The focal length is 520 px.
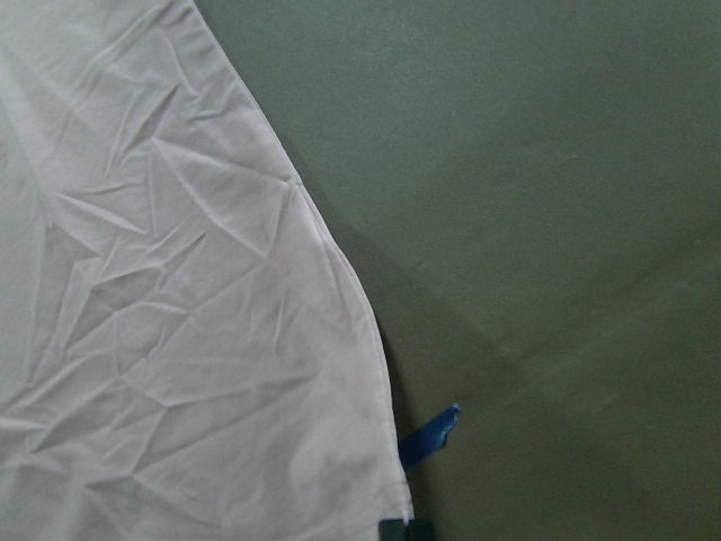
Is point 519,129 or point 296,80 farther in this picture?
point 296,80

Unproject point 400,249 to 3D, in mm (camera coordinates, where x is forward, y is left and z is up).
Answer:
(212, -16, 8)

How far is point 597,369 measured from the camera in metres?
0.187

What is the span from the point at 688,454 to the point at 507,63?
161 mm

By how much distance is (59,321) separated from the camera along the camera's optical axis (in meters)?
0.243

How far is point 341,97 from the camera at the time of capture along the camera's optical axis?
0.753 feet

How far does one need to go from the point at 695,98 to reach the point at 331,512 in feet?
0.687

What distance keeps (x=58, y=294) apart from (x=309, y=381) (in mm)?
131

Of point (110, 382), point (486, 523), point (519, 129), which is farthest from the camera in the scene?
point (110, 382)

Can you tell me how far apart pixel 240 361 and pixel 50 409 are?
0.096m

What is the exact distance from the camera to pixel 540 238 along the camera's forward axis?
20.0 cm

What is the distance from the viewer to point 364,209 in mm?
219

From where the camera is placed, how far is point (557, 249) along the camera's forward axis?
19.8cm

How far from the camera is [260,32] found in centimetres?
24.5

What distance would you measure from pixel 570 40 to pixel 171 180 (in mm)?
183

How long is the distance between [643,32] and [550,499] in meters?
0.181

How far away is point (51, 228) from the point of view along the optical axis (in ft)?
0.830

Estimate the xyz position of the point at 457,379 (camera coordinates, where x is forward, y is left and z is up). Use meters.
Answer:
(0.198, -0.036, -0.042)

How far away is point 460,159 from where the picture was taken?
212mm

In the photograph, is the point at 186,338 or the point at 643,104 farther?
the point at 186,338

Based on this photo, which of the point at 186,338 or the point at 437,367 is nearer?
the point at 437,367

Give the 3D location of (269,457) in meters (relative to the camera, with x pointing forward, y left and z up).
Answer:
(0.210, 0.037, -0.076)

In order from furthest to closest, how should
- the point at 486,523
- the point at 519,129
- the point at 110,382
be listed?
the point at 110,382
the point at 519,129
the point at 486,523
